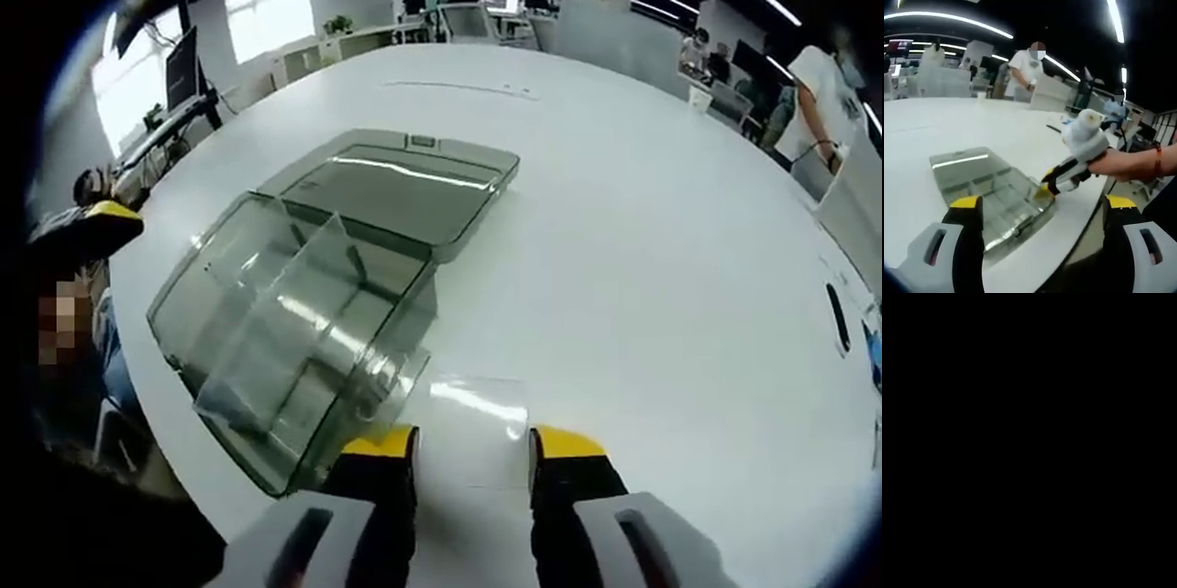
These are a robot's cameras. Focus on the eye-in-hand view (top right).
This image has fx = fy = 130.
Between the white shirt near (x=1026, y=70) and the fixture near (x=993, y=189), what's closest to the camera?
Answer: That's the fixture.
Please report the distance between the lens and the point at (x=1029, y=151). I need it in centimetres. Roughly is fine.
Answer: Close to 46 centimetres.
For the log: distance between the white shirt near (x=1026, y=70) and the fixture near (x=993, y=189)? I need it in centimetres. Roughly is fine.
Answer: Around 158 centimetres, point to point.
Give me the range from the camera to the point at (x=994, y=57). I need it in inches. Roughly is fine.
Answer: Roughly 147 inches.
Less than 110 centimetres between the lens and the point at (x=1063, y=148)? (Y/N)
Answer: Y
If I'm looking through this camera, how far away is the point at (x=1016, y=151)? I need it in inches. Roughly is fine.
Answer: Its depth is about 17 inches.
